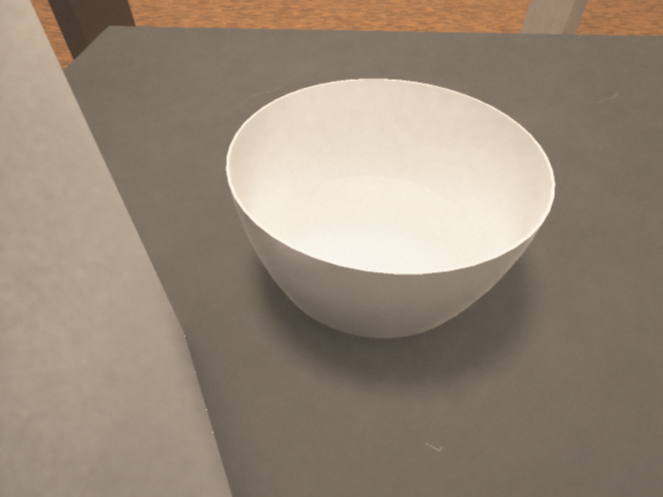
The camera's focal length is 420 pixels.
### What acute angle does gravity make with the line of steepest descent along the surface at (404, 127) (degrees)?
11

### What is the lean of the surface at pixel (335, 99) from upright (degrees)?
5

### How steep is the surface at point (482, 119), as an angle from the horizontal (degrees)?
86

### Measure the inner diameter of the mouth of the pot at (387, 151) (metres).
0.16

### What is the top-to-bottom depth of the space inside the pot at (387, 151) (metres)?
0.07

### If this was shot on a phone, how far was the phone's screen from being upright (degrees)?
47

